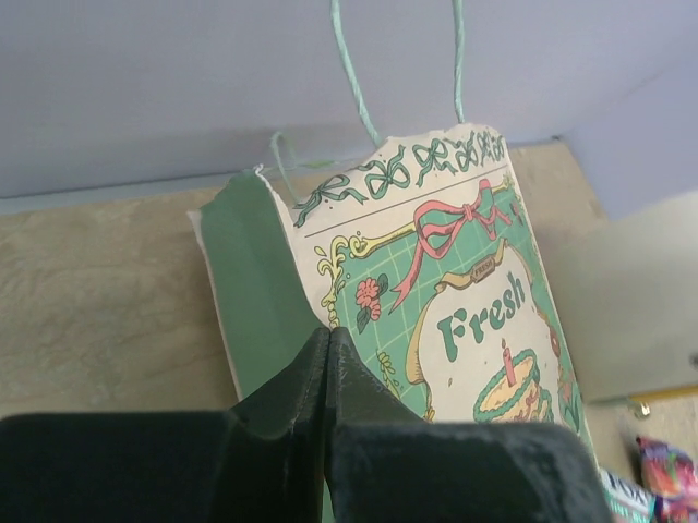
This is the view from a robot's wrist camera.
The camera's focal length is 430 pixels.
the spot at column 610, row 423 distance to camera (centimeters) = 54.8
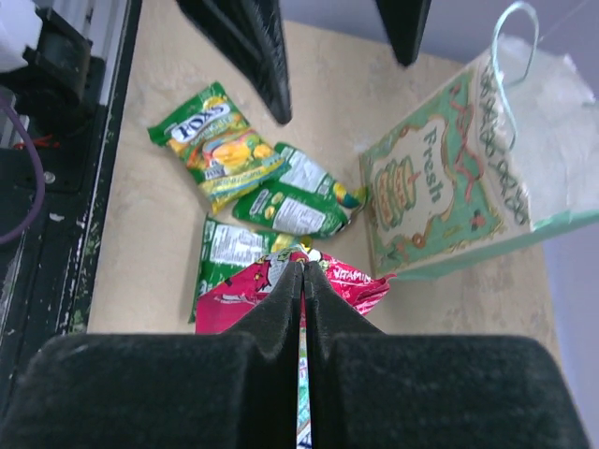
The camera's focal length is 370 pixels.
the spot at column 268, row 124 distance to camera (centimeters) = 56.2
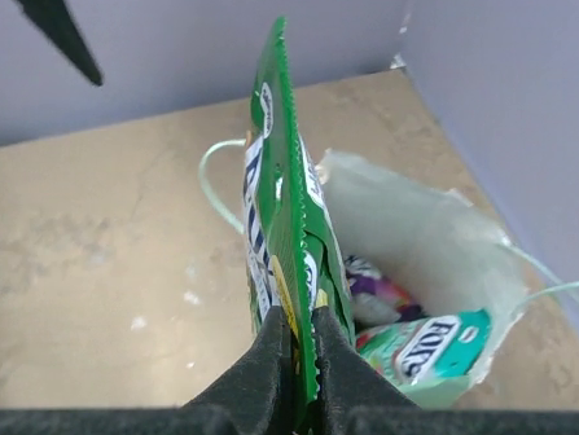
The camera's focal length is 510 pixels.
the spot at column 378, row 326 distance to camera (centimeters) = 49.8
